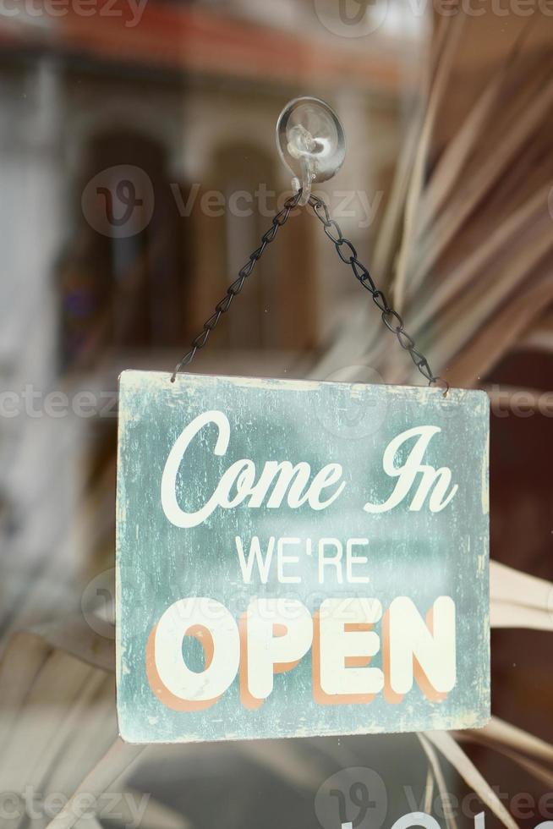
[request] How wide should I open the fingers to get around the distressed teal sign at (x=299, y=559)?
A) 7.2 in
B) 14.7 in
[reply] A
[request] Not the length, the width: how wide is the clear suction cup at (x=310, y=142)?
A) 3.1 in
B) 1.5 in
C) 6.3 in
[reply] B
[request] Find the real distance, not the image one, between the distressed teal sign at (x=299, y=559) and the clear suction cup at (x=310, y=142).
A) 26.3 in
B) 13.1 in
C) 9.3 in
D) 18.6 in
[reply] C
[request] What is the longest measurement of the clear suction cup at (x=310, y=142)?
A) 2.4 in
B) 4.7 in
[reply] A
